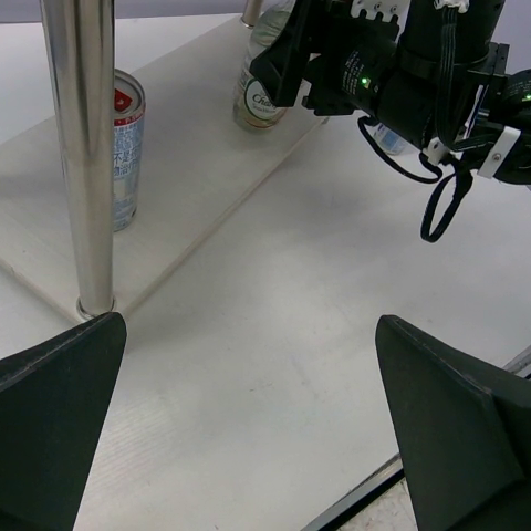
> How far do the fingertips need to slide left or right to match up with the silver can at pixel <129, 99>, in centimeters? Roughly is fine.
left 9 cm
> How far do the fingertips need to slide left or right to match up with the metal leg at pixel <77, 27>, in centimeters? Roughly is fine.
left 5 cm
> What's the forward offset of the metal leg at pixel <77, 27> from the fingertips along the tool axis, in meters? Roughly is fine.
approximately 0.06 m
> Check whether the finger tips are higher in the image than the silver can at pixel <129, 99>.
no
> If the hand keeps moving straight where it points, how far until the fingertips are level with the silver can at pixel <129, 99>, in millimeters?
approximately 191 mm
